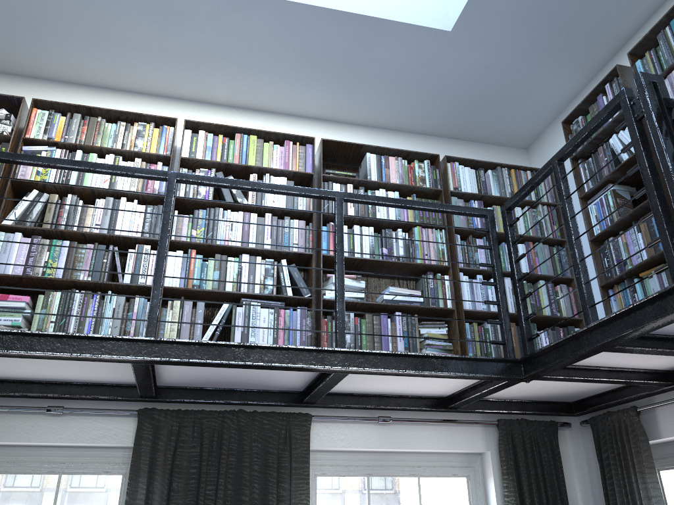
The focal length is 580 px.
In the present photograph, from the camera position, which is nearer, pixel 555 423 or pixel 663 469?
pixel 663 469

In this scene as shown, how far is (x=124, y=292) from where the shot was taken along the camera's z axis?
10.7ft

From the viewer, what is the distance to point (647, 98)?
218 centimetres

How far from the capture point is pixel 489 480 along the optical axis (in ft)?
11.6

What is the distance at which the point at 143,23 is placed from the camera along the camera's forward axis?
11.5 ft

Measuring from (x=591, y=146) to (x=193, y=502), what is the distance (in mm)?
3019

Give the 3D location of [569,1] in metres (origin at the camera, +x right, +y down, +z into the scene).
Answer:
(1.35, -1.33, 3.40)

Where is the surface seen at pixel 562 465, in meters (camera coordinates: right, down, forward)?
(1.36, 1.43, 3.53)

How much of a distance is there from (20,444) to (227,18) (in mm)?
2626

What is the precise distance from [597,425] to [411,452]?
1.12m

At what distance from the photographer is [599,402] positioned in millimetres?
3539

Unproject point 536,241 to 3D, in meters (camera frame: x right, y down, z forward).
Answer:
(1.39, 0.09, 4.07)

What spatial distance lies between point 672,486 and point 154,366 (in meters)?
2.84

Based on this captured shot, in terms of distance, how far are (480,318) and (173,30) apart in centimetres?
264

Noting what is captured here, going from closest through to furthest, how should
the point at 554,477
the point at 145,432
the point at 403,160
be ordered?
the point at 145,432 < the point at 554,477 < the point at 403,160

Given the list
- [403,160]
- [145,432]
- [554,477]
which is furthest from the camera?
[403,160]

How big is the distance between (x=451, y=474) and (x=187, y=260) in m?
2.05

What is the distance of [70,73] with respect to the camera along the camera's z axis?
12.8 feet

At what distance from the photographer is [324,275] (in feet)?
12.5

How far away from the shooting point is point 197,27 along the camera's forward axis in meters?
3.55

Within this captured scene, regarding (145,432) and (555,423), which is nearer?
(145,432)

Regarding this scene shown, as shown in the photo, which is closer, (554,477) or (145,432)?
(145,432)

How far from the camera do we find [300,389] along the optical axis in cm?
332
